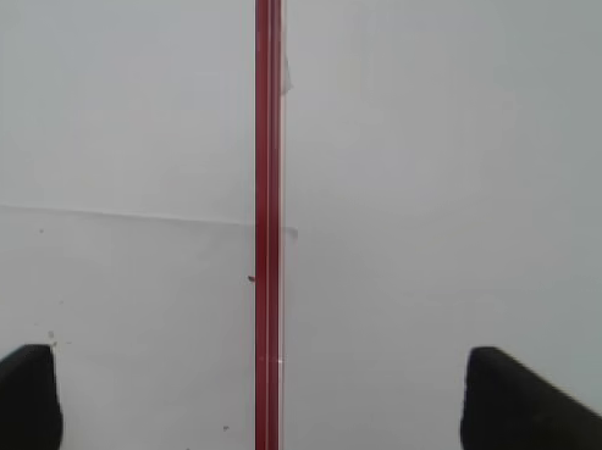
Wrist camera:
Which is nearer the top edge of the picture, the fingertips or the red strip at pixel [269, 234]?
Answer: the red strip at pixel [269, 234]
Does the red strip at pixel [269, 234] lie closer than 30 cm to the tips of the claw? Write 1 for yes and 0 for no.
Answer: 1
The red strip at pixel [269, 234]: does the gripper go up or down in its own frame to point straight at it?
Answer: down
